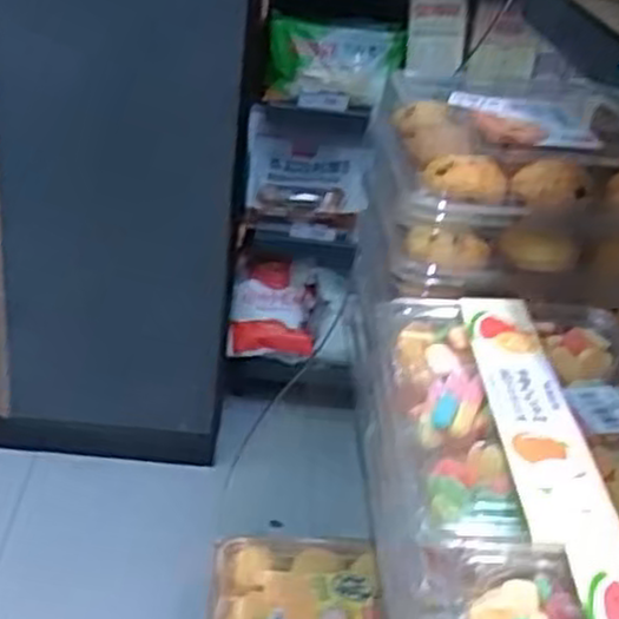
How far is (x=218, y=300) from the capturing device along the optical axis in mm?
1973

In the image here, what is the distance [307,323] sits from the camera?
6.584 ft

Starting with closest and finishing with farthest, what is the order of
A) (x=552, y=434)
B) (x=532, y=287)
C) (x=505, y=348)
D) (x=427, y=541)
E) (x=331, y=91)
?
(x=427, y=541)
(x=552, y=434)
(x=505, y=348)
(x=532, y=287)
(x=331, y=91)

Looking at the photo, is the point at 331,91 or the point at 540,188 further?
the point at 331,91

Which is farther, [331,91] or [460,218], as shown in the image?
[331,91]

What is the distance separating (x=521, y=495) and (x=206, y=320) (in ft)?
5.007

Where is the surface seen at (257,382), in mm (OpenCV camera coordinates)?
(-116, 163, 2033)

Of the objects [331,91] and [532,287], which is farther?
[331,91]

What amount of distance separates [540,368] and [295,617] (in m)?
0.425

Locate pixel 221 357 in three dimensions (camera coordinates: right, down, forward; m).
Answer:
(-0.193, 0.106, 1.987)

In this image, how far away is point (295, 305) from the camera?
6.623 ft

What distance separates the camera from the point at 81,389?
6.104ft

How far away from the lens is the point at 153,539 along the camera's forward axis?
6.179 feet

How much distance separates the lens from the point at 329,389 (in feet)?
6.405

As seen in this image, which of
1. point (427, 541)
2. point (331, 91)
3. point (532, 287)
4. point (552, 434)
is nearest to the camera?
point (427, 541)

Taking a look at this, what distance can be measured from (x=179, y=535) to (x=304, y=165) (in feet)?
2.668

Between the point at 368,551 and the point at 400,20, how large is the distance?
113.1 cm

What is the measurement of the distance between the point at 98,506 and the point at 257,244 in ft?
2.131

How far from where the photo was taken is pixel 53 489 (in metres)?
1.897

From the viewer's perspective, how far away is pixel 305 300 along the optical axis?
2.027 m

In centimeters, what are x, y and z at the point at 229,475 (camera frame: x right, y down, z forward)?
(-16.7, 34.6, 189.0)

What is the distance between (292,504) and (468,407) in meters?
1.394

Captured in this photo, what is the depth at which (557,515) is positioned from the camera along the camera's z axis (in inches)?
16.42
